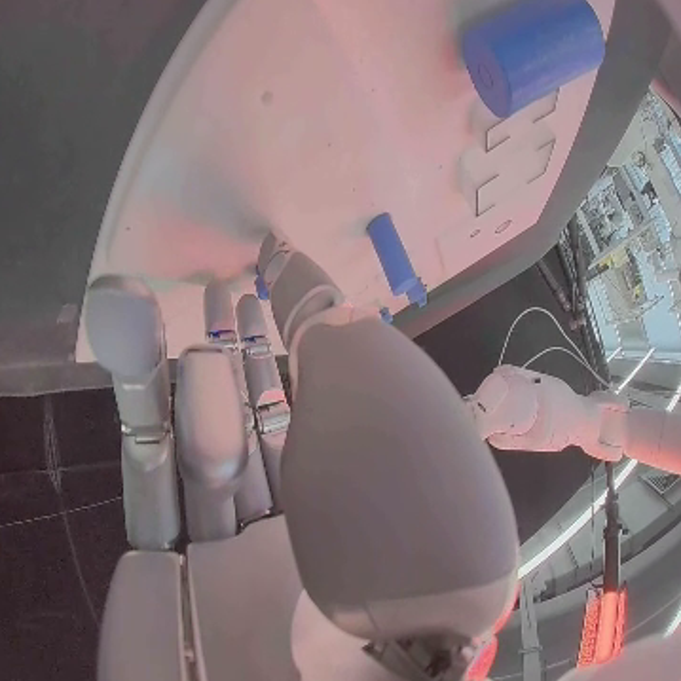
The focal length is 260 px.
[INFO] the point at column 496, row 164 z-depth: 14 cm.
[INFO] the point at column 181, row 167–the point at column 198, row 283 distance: 6 cm.
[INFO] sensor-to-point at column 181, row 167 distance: 7 cm.
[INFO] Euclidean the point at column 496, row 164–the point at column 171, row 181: 18 cm.
